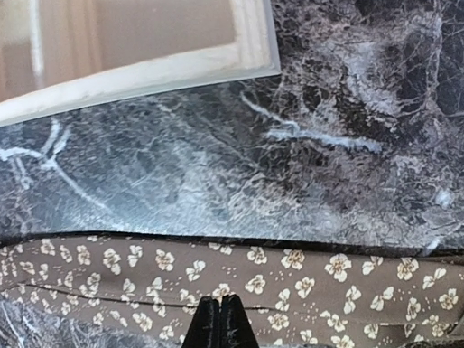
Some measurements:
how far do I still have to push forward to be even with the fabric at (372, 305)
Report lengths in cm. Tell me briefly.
1.7 centimetres from the fingertips.
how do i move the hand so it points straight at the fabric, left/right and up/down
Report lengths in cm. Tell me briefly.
7.2 centimetres to the right and 3.0 centimetres down.
